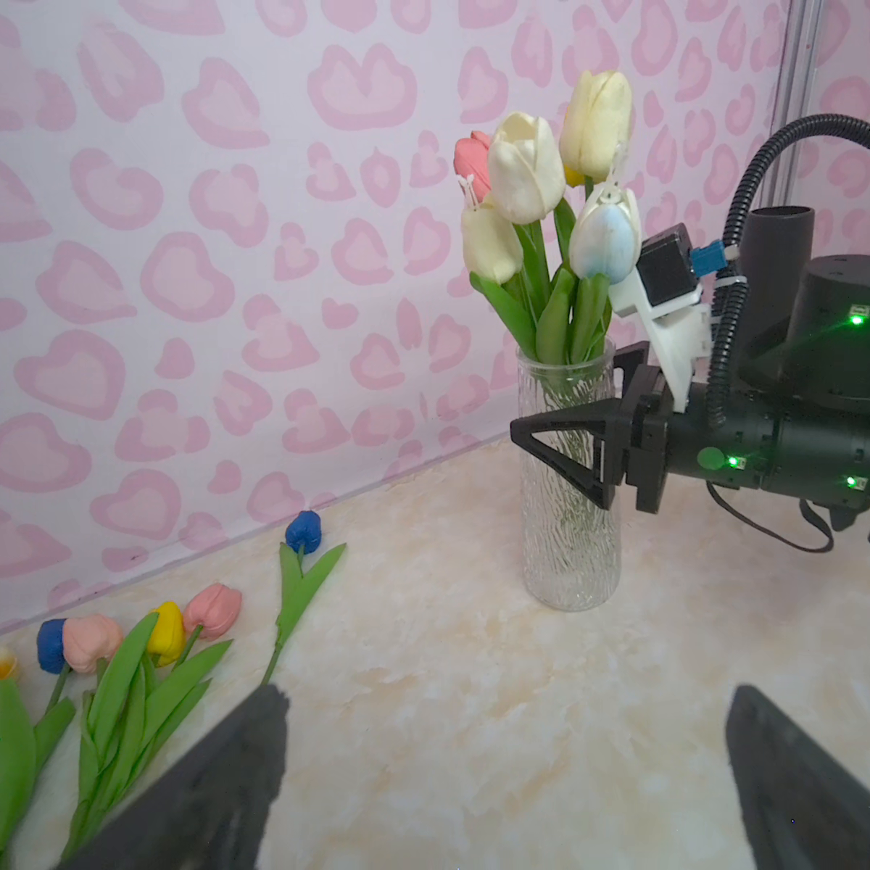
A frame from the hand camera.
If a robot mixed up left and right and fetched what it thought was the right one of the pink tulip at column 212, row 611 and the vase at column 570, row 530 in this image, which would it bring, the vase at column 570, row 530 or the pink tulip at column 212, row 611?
the pink tulip
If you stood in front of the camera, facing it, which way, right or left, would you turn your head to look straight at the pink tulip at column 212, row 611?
right
